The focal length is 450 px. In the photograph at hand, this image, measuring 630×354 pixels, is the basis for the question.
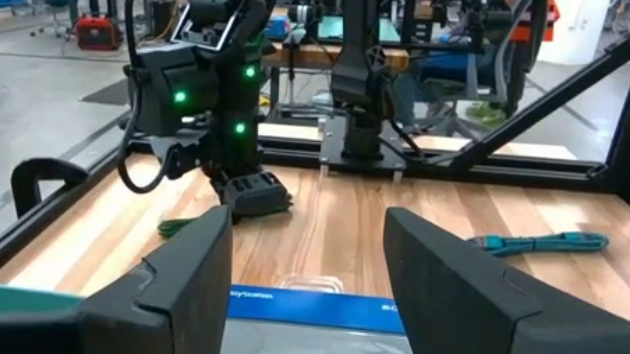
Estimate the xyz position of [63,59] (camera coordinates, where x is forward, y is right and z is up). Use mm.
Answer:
(4645, -2749, 1284)

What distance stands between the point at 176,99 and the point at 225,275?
340mm

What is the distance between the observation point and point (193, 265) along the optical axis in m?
0.07

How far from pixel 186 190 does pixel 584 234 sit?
487mm

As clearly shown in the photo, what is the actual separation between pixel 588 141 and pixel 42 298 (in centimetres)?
345.6

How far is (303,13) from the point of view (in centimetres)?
162.1

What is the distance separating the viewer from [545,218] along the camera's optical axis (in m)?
0.60

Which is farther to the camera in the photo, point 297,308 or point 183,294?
point 297,308

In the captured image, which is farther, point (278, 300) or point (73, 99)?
point (73, 99)

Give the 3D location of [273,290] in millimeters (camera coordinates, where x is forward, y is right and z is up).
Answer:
(342, -31, -85)

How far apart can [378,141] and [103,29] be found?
16.622ft

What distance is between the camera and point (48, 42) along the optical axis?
5.05m

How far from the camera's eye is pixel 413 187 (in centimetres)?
65.2

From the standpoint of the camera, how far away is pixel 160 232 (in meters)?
0.51

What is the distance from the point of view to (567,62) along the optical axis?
15.748 feet

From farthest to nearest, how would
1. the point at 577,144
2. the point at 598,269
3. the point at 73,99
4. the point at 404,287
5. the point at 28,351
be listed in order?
the point at 73,99 → the point at 577,144 → the point at 598,269 → the point at 404,287 → the point at 28,351

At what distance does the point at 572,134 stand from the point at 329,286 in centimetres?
329.5

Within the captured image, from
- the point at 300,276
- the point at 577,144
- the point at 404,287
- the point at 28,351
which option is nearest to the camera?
the point at 28,351

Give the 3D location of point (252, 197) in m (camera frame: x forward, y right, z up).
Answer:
(0.518, -0.072, -0.023)

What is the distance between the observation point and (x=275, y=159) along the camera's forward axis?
2.271ft

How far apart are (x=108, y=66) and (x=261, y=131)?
4.33m

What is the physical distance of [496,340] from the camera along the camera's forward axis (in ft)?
0.22
